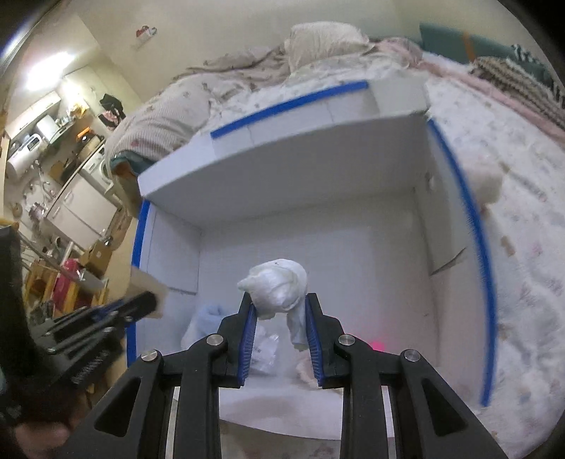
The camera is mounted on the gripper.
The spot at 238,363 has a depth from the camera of 69 millimeters.
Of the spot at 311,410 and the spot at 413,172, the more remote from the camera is the spot at 413,172.
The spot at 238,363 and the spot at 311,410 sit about 119 millimeters from each other.
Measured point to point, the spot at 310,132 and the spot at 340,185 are 87 millimeters apart.
